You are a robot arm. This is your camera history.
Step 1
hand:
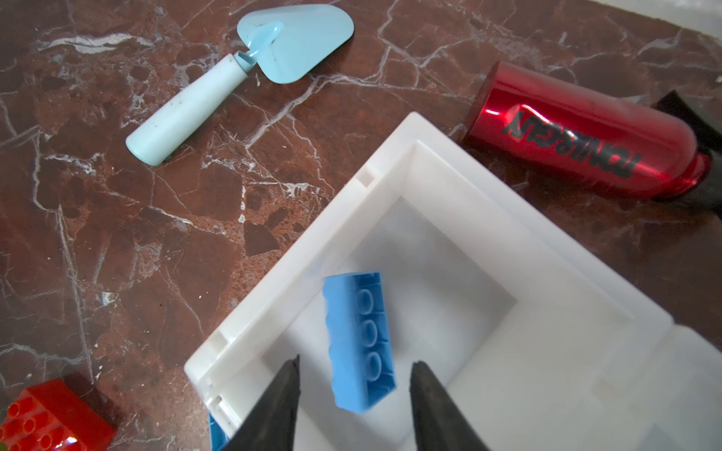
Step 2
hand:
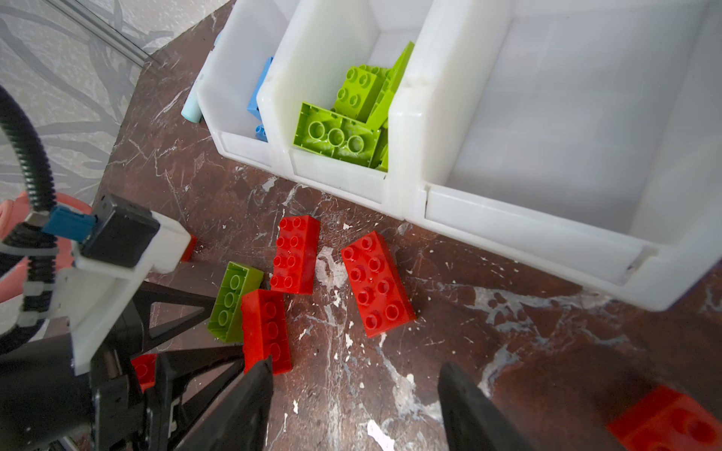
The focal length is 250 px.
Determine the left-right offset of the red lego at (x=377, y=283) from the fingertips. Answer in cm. right 1.9
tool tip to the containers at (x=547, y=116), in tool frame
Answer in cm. right 13.1, then up 7.3, then forward 11.6
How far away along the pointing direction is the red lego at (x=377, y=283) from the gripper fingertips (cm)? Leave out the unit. 7.6
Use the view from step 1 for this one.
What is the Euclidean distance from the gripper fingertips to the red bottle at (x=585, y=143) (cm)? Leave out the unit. 16.2
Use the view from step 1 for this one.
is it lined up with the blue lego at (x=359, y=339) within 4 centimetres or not Yep.
